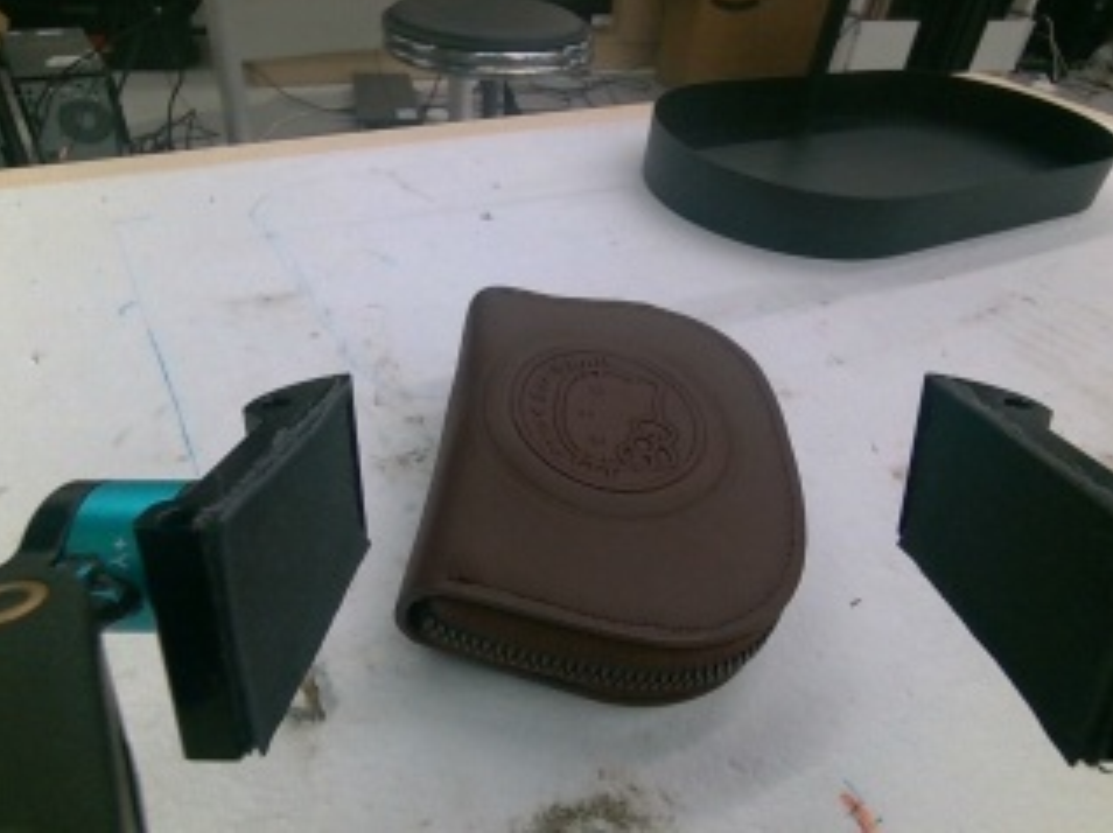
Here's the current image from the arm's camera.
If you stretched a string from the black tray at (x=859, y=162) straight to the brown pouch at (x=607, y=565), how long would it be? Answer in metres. 0.376 m
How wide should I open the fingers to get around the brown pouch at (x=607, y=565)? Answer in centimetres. 8.3 cm
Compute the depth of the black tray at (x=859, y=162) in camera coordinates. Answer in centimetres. 44.4 cm
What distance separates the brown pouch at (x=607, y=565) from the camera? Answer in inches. 6.2 in
